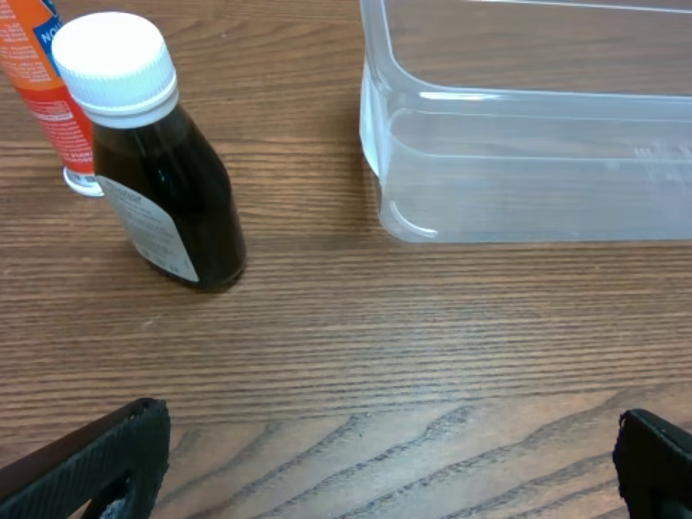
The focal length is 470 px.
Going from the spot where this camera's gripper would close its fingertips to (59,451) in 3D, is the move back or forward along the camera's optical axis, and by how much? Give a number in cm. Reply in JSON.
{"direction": "back", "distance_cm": 2.2}

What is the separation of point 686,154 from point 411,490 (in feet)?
0.61

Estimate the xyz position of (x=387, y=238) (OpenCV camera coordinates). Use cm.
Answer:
(2.2, -1.1, 24.0)

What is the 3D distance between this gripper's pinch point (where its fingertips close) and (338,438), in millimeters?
98

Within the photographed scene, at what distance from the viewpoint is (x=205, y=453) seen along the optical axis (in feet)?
0.60

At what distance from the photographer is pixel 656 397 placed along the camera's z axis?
195 mm

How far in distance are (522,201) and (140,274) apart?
0.18 meters

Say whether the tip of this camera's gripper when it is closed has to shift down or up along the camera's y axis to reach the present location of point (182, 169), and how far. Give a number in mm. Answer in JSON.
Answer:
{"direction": "up", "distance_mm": 65}

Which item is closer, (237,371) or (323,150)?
(237,371)

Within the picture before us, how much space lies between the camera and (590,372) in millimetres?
201

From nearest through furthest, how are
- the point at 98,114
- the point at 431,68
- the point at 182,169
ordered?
the point at 98,114 → the point at 182,169 → the point at 431,68

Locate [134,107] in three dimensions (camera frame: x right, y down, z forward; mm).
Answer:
(-61, -44, 142)

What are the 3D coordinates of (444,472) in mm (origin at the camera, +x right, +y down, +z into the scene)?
(39, 83, 178)

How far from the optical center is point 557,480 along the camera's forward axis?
0.578 feet

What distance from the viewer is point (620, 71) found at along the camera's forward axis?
0.33 meters

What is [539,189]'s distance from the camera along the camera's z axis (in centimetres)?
21.1

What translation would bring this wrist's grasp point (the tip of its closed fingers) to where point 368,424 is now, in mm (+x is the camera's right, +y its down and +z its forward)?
(1, 32, 93)

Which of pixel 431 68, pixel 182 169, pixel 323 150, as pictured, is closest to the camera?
pixel 182 169

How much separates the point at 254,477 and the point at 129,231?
0.355ft

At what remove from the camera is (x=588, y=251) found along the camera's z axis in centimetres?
23.8

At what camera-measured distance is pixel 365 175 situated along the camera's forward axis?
10.32 inches

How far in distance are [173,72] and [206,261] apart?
0.251 feet

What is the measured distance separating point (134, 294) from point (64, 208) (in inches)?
2.61

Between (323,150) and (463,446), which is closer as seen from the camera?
(463,446)

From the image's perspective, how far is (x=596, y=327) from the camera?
21.4cm

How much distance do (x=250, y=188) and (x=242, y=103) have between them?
0.07 meters

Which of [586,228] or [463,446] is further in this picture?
[586,228]
